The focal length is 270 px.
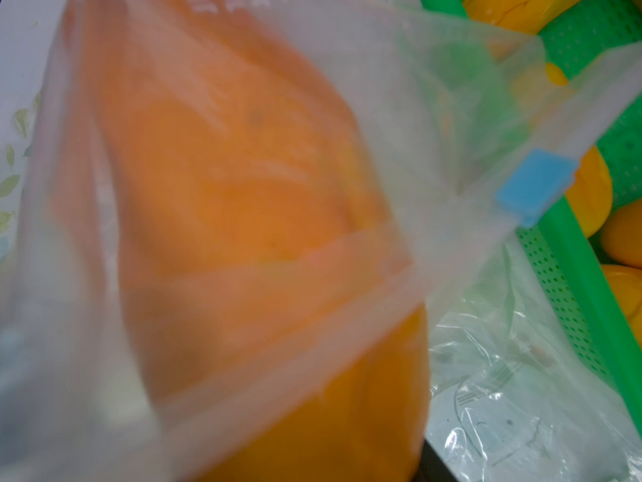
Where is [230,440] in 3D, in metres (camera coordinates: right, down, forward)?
(-0.027, 0.054, 0.075)

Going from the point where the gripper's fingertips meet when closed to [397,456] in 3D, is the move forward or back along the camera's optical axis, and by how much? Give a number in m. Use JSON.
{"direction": "back", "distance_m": 0.021}

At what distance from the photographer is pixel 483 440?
236 mm

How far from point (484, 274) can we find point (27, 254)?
43.1 cm

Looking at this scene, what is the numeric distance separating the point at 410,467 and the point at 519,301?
0.734ft

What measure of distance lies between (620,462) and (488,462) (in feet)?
0.330

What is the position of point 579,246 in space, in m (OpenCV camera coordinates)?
(0.129, 0.003, 0.145)

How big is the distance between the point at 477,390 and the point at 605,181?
0.169 m

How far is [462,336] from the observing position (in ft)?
0.769

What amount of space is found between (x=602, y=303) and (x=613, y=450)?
182 millimetres

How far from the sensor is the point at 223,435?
7.7 centimetres

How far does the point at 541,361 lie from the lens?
0.760 ft

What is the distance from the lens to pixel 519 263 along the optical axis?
0.775 ft

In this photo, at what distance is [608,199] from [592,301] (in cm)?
9.0

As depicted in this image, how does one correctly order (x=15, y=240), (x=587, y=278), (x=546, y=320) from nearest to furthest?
(x=587, y=278), (x=546, y=320), (x=15, y=240)

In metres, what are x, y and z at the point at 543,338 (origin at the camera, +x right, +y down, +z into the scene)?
(0.183, 0.075, 0.232)

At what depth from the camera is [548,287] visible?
21.7 centimetres

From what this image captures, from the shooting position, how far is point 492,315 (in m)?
0.235

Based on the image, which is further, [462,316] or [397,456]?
[462,316]

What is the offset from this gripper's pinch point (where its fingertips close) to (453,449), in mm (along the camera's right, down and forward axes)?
(122, 118, 147)

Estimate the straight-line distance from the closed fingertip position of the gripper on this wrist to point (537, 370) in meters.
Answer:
0.234

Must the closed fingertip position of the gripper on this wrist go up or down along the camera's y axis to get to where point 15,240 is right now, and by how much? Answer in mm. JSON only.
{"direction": "up", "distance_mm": 55}

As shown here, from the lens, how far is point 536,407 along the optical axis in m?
0.230

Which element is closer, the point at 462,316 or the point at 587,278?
the point at 587,278

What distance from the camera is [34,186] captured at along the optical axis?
252 mm

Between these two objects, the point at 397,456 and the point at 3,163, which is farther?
the point at 3,163

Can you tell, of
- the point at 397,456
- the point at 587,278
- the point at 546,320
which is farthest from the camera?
the point at 546,320
